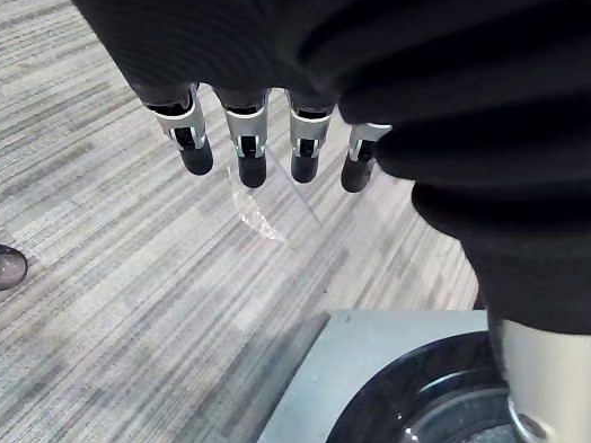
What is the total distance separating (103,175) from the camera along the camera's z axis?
0.580m

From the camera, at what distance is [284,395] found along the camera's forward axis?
69.5 cm

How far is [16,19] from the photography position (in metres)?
0.542

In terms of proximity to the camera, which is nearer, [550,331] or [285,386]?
[550,331]

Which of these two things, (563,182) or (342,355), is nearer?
(563,182)

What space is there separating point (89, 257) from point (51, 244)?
5.2 cm

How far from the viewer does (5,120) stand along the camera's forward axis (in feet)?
1.692

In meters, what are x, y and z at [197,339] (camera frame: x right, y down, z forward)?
(-0.175, 0.213, 0.629)

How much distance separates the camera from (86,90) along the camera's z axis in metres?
0.584

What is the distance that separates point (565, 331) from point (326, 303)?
0.781 metres

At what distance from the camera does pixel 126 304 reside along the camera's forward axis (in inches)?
22.50

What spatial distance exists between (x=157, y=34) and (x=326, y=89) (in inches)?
1.33

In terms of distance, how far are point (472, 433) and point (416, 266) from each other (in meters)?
0.648

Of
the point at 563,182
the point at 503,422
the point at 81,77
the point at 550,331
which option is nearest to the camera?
the point at 563,182

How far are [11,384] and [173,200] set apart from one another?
338mm

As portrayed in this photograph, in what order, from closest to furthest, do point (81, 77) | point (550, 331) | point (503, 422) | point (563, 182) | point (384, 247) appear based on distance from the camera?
point (563, 182)
point (550, 331)
point (503, 422)
point (81, 77)
point (384, 247)

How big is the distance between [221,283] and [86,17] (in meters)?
0.637

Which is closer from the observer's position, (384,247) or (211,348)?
(211,348)

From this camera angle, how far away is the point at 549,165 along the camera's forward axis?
3.8cm

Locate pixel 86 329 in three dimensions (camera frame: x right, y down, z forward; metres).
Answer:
(-0.312, 0.162, 0.534)

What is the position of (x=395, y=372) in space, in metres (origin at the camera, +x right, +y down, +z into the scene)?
(0.157, 0.239, 0.530)

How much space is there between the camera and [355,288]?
0.890 metres

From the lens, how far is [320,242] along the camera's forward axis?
2.756ft
